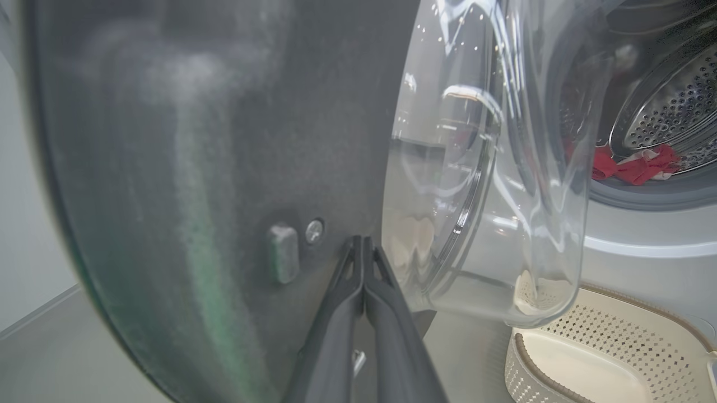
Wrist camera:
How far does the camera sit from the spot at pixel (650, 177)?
Around 41.5 cm
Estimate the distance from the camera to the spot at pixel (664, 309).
Around 43.8 cm
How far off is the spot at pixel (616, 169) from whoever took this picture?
Around 43.7 cm
